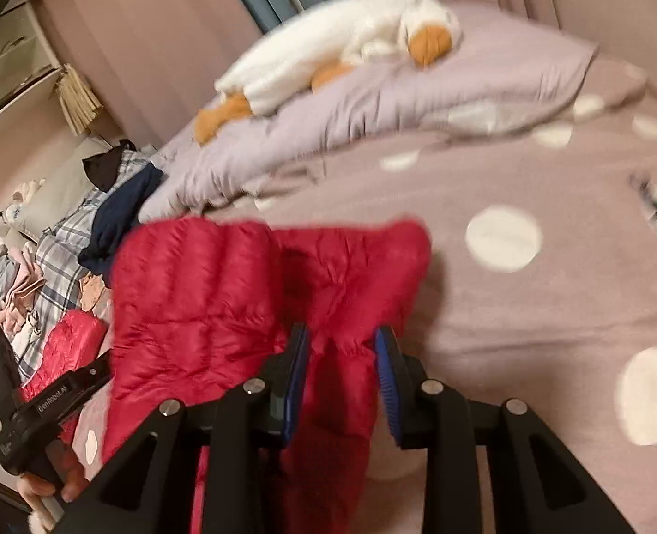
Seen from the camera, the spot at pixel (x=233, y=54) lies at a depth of 93 cm.
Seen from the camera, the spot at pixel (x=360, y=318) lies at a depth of 14 cm.
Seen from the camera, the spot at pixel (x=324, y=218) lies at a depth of 33 cm.
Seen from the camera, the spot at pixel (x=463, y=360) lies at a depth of 17 cm.
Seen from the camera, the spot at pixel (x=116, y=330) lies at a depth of 15 cm.
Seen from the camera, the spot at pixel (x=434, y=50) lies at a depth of 39 cm.
